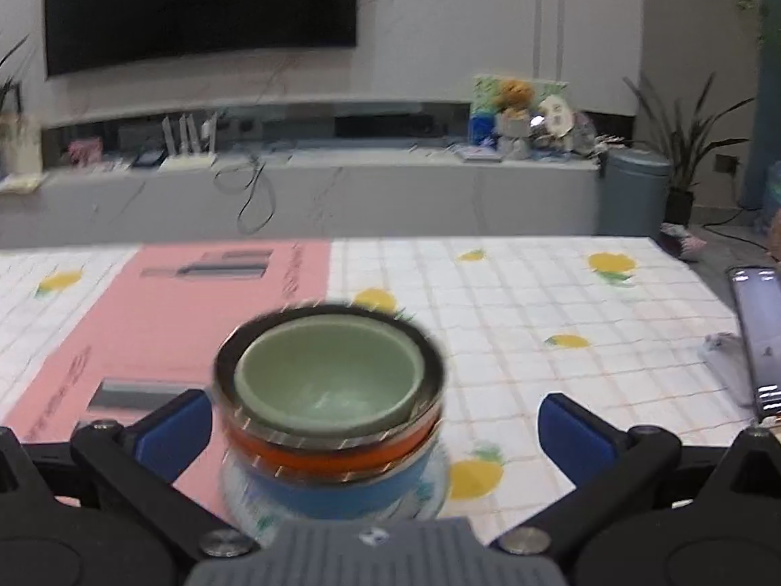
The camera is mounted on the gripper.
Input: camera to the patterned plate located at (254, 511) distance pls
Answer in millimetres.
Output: 287
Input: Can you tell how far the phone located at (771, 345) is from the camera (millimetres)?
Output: 373
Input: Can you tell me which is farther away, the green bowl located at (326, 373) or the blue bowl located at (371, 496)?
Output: green bowl
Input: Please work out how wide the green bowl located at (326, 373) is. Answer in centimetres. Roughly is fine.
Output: 10
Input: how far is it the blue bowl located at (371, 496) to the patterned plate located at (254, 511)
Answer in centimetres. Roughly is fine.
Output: 9
